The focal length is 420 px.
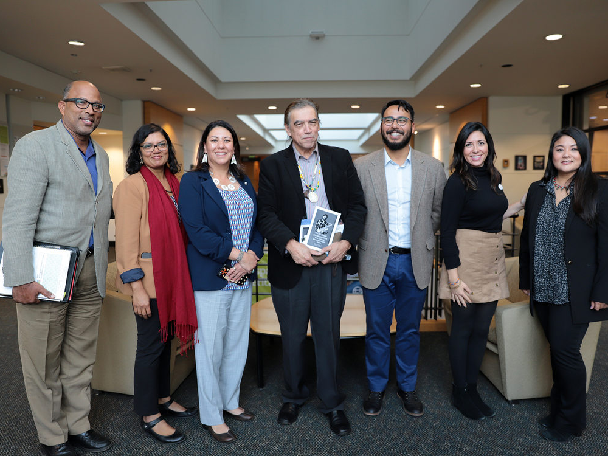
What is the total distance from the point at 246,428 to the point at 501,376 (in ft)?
5.71

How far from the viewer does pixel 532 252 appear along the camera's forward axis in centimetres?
248

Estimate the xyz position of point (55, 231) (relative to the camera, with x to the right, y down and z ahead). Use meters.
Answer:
(-1.24, 0.02, 2.11)

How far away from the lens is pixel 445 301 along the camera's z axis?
361 centimetres

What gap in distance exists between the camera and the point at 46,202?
2.10m

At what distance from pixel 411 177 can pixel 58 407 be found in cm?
237

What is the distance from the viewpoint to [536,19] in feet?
15.7

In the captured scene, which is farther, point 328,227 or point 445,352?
point 445,352

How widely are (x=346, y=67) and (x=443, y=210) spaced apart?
7.04m

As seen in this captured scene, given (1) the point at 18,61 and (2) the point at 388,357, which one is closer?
(2) the point at 388,357

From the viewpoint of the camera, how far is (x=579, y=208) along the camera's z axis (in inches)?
88.5

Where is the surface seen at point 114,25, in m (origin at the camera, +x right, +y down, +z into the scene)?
(-2.26, -2.41, 5.04)

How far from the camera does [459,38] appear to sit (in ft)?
20.6

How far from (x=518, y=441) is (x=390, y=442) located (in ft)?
2.41

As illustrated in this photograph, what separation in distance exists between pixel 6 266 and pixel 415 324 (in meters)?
2.27

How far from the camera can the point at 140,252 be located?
230 centimetres

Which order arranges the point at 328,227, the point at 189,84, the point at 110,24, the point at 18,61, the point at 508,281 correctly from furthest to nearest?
the point at 189,84, the point at 18,61, the point at 110,24, the point at 508,281, the point at 328,227

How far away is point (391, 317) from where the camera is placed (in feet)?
8.84

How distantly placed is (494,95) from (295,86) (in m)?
4.29

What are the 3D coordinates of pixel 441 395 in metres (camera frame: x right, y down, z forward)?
(0.96, 1.18, 2.94)

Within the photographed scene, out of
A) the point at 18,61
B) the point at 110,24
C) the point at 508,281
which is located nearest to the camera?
the point at 508,281

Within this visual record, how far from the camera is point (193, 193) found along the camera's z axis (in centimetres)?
228

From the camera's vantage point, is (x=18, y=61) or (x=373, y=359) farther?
(x=18, y=61)
